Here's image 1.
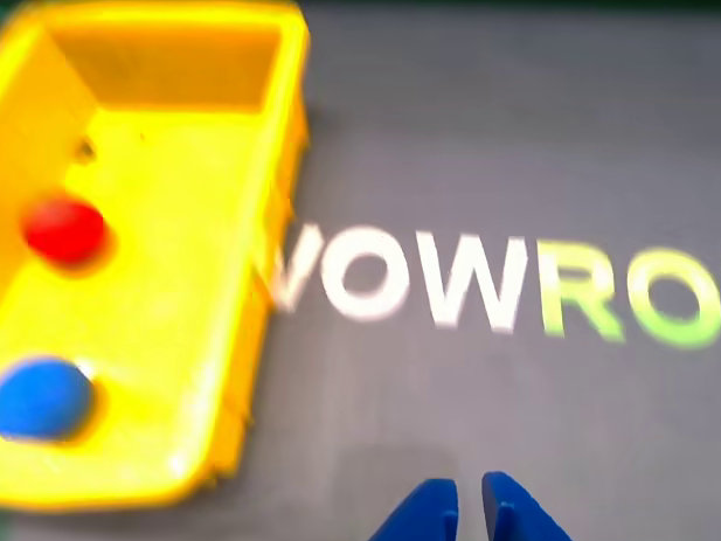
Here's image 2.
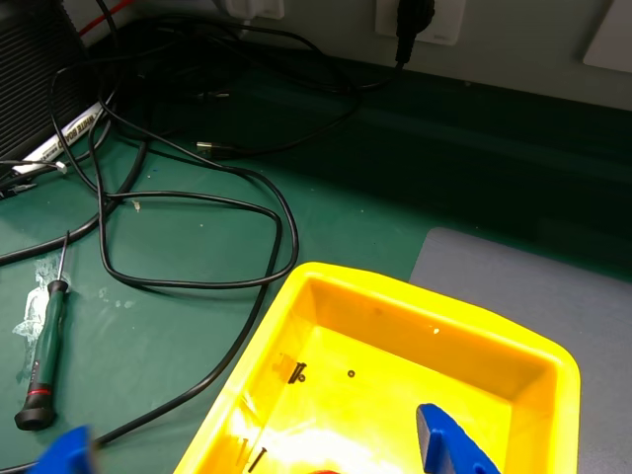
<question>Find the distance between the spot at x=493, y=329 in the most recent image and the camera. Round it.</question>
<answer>18 cm</answer>
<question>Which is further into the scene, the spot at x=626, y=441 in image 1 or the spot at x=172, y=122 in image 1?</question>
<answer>the spot at x=172, y=122 in image 1</answer>
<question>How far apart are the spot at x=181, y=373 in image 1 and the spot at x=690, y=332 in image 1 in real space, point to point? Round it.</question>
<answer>25 cm</answer>
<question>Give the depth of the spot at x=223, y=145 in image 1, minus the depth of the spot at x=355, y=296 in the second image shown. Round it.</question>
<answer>5 cm</answer>
